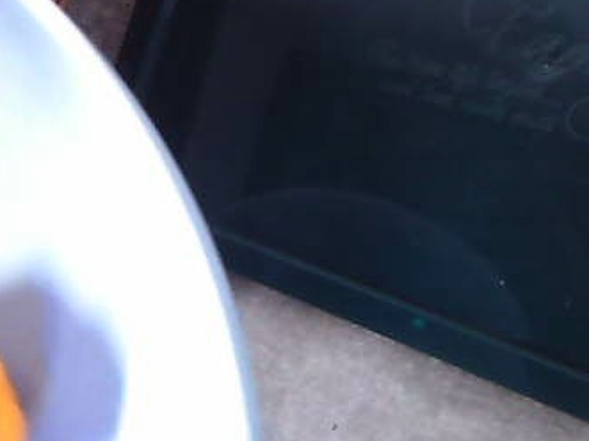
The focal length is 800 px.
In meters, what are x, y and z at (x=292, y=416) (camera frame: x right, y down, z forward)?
(0.000, 0.057, 0.231)

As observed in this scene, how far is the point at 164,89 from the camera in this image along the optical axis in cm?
26.6

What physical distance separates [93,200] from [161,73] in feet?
0.43

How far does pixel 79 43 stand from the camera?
11.6 cm

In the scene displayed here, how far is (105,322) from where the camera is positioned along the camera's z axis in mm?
145

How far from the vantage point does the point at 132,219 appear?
13.9 cm

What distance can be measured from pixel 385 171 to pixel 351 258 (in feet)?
0.09

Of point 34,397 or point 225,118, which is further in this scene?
point 225,118

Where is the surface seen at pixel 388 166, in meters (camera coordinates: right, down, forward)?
(0.026, -0.015, 0.229)

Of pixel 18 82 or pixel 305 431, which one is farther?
pixel 305 431

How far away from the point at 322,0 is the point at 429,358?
0.11 meters

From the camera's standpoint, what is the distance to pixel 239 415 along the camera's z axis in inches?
4.16

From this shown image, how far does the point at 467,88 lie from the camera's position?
0.22 meters

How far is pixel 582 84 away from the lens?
210 mm

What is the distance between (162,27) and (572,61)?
0.13 metres

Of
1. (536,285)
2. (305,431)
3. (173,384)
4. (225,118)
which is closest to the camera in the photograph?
(173,384)

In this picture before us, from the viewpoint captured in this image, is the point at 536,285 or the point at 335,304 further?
the point at 335,304

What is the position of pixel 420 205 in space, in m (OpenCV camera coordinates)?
(0.035, -0.004, 0.223)

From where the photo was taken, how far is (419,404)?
0.22 metres

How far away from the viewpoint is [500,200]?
21.4cm

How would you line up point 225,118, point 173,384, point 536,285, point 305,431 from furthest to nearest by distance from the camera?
point 225,118, point 305,431, point 536,285, point 173,384

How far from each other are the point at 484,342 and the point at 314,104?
86 millimetres

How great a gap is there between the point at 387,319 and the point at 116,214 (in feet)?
0.34
